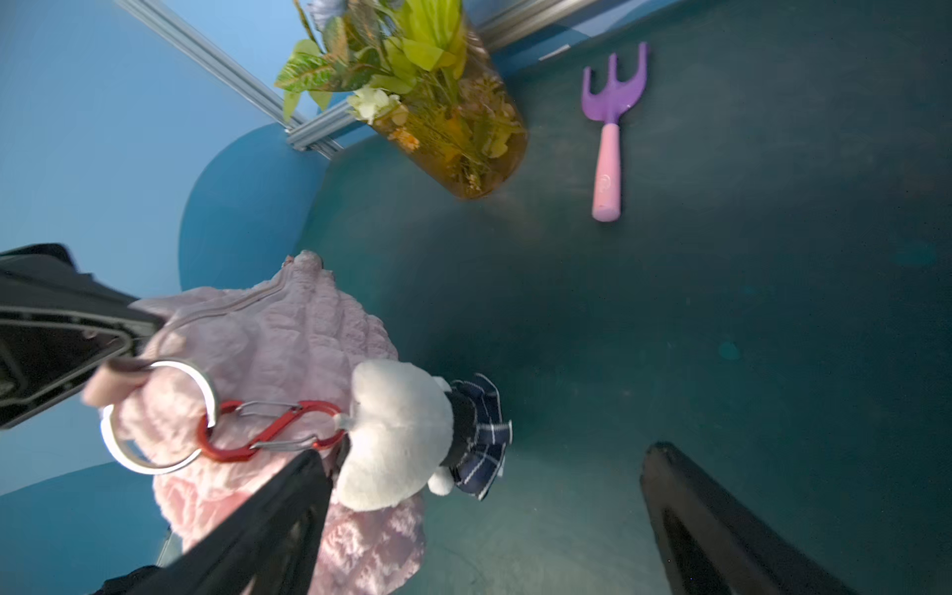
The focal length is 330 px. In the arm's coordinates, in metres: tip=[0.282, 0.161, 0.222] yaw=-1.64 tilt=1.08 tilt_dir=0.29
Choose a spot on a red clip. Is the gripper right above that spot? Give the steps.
Red clip: pixel (226, 455)
Spot straight below the gripper: (636, 476)
Error right in the picture ≈ -0.135 m
Error up in the picture ≈ 0.006 m
Picture right, in the arm's axes = (cos(yaw), sin(yaw)) = (cos(-1.64), sin(-1.64)) = (-0.069, -0.998)
Picture up, in the arm's axes = (-sin(yaw), cos(yaw)) = (0.998, -0.069)
Move = error right × picture right + error up × picture up = -0.135 × (-0.069, -0.998) + 0.006 × (0.998, -0.069) = (0.015, 0.134) m
Goal = tip + move = (0.282, 0.161) + (0.015, 0.134) = (0.297, 0.295) m
Length of the move = √(0.015² + 0.134²) = 0.135 m
Lined up (within 0.02 m)? 0.135 ≥ 0.02, so no
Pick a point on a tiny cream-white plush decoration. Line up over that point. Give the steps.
Tiny cream-white plush decoration: pixel (398, 424)
Spot straight below the gripper: (636, 476)
Error right in the picture ≈ -0.081 m
Error up in the picture ≈ 0.020 m
Picture right, in the arm's axes = (cos(yaw), sin(yaw)) = (cos(-1.64), sin(-1.64)) = (-0.069, -0.998)
Picture up, in the arm's axes = (-sin(yaw), cos(yaw)) = (0.998, -0.069)
Move = error right × picture right + error up × picture up = -0.081 × (-0.069, -0.998) + 0.020 × (0.998, -0.069) = (0.026, 0.079) m
Goal = tip + move = (0.282, 0.161) + (0.026, 0.079) = (0.308, 0.240) m
Length of the move = √(0.026² + 0.079²) = 0.083 m
Already lined up (within 0.02 m)? 0.083 ≥ 0.02, so no
